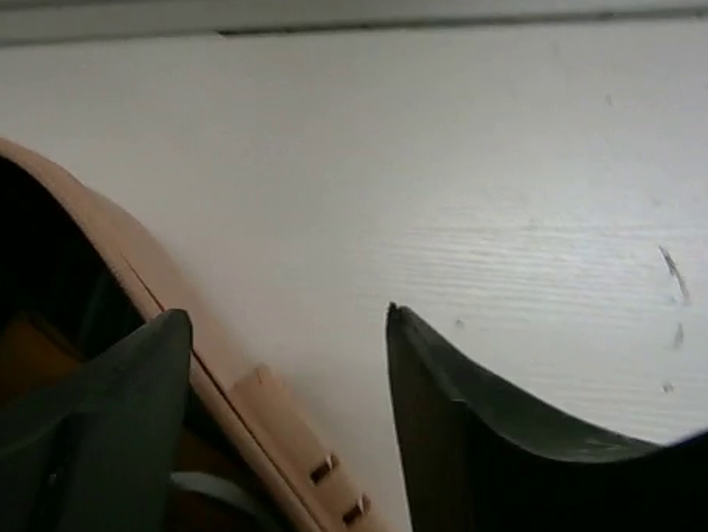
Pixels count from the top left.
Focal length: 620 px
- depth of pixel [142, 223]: 32.7 centimeters
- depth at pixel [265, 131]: 32.4 centimeters
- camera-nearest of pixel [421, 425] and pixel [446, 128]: pixel [421, 425]
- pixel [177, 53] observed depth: 33.6 centimeters
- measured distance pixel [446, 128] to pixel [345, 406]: 14.6 centimeters
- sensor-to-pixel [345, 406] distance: 30.2 centimeters
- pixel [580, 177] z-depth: 30.0 centimeters
